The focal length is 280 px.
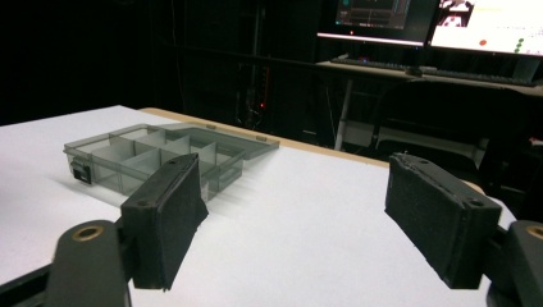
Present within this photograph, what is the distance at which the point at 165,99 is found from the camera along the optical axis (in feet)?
4.924

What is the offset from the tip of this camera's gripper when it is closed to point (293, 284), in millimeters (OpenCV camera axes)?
(10, 103, 119)

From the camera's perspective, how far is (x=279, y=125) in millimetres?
2123

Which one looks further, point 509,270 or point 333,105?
point 333,105

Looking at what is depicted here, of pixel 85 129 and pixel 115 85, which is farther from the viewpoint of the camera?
pixel 115 85

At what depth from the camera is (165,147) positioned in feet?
1.238

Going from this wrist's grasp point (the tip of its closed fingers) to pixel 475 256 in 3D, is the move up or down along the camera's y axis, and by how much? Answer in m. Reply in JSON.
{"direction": "down", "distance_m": 0.019}

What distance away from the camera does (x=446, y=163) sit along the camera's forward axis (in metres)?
1.128

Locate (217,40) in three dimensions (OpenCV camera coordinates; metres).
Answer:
(-0.332, -0.696, 1.709)

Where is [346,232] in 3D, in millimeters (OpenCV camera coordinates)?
(82, 86, 303)

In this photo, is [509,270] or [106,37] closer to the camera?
[509,270]

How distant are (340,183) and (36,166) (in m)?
0.416

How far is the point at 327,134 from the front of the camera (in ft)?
6.812

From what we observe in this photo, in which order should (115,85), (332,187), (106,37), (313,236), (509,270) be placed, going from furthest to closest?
(115,85), (106,37), (332,187), (313,236), (509,270)

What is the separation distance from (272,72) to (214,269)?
1.881 m

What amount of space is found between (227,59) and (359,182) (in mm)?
1098

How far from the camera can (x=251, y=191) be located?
1.195 ft

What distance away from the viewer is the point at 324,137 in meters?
2.088

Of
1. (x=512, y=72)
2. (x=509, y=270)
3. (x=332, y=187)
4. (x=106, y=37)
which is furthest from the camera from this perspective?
(x=512, y=72)

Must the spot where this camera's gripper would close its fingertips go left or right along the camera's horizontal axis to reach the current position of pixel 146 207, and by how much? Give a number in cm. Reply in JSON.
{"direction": "left", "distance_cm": 3.8}

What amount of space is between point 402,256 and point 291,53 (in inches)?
70.36

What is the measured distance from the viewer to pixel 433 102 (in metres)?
0.919

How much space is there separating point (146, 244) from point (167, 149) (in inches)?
13.19

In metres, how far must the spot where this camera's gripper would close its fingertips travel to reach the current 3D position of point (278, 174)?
0.307

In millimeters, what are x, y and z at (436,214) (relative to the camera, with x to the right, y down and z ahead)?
(45, 17, 76)

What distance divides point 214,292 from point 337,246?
129 mm

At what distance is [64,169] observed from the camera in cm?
37.2
